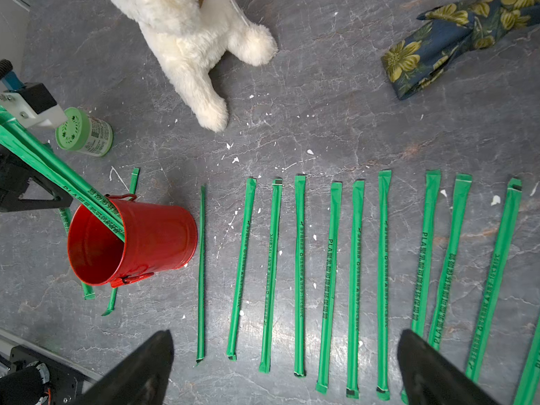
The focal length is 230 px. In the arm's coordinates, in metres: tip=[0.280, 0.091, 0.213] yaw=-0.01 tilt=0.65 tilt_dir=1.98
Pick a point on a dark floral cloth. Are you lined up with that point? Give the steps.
Dark floral cloth: at (466, 25)
Spot straight below the gripper: (338, 273)
Offset right in the image ≈ 0.134 m
Offset up in the image ≈ 0.237 m
Image right, in the arm's axes = (cos(yaw), sin(yaw)) = (cos(-0.01), sin(-0.01)) = (1.000, -0.010)
Image up, in the arm's axes = (-sin(yaw), cos(yaw)) = (0.010, 1.000)
Move = offset right × image right + offset up × image up = 0.134 × (1.000, -0.010) + 0.237 × (0.010, 1.000) = (0.136, 0.236) m
Target = tip + move = (0.280, 0.091) + (0.136, 0.236) = (0.416, 0.327) m
Length of the move = √(0.136² + 0.236²) = 0.272 m
Lined up (within 0.02 m)? 0.272 ≥ 0.02, so no
